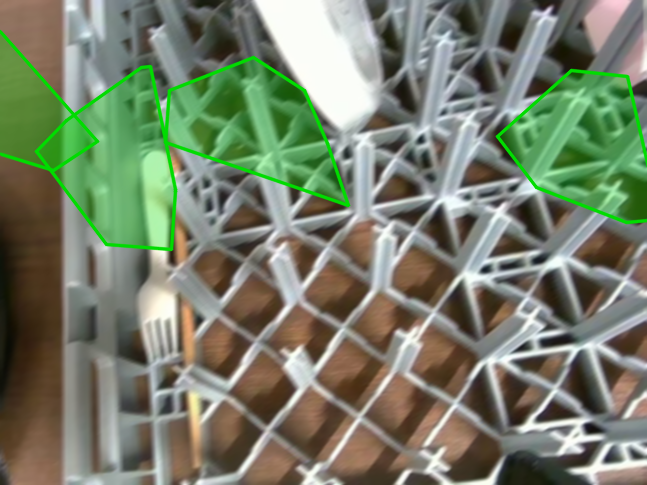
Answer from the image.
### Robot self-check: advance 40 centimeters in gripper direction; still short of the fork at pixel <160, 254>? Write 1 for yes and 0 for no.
0

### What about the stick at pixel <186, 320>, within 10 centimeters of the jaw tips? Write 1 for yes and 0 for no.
0

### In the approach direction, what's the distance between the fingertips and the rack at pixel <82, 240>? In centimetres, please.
The rack at pixel <82, 240> is 19.1 centimeters ahead.

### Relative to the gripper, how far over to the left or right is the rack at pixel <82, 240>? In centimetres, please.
9.3 centimeters left, approximately.

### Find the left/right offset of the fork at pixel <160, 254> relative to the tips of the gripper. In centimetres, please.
6.4 centimeters left to line up with the fork at pixel <160, 254>.

